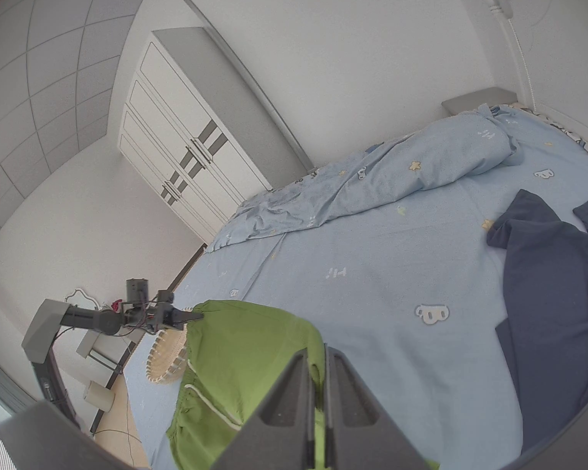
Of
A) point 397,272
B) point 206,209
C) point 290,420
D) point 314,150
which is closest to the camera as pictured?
point 290,420

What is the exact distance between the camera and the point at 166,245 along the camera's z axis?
3.058 meters

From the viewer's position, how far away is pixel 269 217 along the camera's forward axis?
2.886ft

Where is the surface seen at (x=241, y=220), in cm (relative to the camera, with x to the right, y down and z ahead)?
(-27.8, -7.9, 104.8)

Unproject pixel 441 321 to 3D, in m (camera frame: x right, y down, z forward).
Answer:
(0.210, 0.122, 0.223)

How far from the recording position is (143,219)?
9.256 feet

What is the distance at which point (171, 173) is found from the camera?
1.779m

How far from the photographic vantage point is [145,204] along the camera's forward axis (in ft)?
9.215

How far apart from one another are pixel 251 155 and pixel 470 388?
1.489 m

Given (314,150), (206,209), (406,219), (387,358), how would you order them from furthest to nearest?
(206,209) → (314,150) → (406,219) → (387,358)

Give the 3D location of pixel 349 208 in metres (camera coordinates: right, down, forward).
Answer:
(0.167, -0.082, 0.587)

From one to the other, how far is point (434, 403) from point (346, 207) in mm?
527

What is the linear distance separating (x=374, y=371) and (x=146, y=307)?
19.44 inches

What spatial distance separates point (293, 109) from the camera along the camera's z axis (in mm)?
1449

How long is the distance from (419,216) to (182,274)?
369.6 centimetres

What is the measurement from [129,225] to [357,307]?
3.590 meters

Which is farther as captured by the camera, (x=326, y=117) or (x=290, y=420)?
(x=326, y=117)

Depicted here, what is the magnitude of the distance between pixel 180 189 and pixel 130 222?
163.5 centimetres

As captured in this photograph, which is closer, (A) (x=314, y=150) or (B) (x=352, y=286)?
(B) (x=352, y=286)

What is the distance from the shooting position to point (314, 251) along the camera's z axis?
1.836 feet

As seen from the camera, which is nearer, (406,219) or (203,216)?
(406,219)

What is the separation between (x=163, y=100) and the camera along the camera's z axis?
120.7 cm

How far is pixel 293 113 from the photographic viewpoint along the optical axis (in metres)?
1.477
